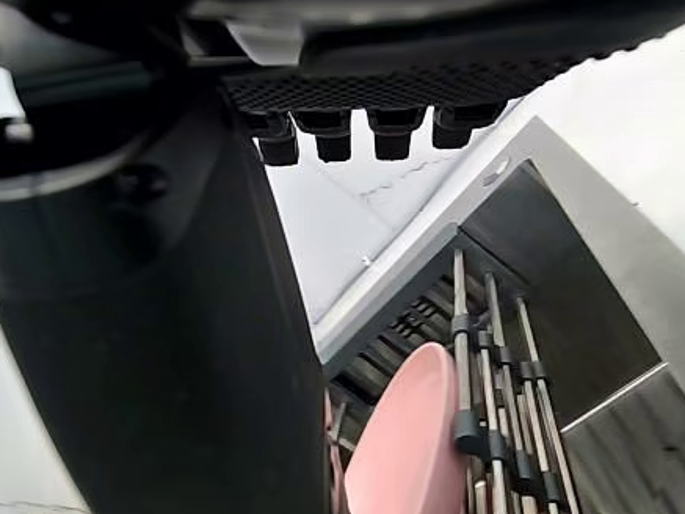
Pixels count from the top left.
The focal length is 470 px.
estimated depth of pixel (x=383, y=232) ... 53 centimetres
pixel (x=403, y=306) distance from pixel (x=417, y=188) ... 16 centimetres
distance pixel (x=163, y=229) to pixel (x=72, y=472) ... 3 centimetres
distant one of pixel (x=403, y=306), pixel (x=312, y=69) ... Pixel (x=403, y=306)
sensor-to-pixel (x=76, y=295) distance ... 5 centimetres
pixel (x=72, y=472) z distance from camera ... 6 centimetres
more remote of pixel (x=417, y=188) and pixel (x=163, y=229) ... Pixel (x=417, y=188)
